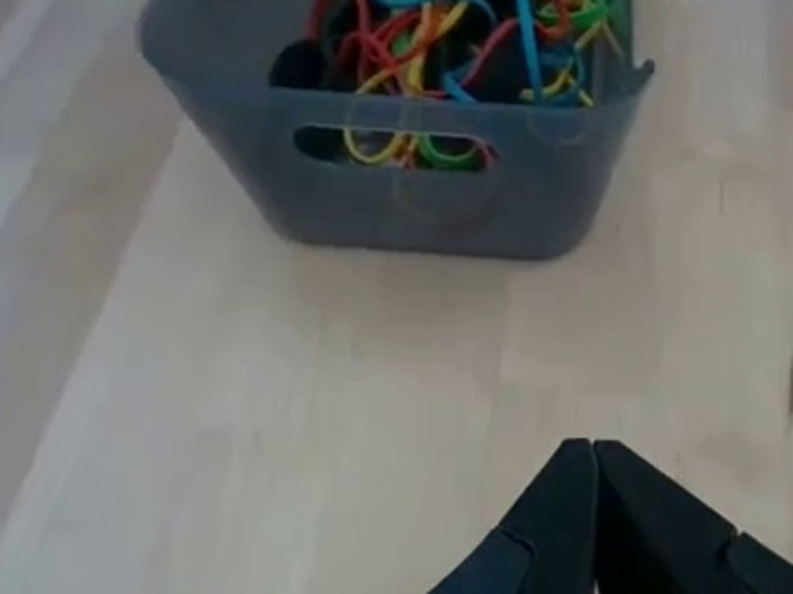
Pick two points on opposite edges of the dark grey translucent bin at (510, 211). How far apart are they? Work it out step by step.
Actual span ≈ 13.6 cm
Opposite edges: (141, 28), (601, 196)
Apparent span = √((601 - 141)² + (196 - 28)²) = 490 px
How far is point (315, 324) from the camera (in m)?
0.24
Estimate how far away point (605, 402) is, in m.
0.23
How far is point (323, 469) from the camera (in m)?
0.22
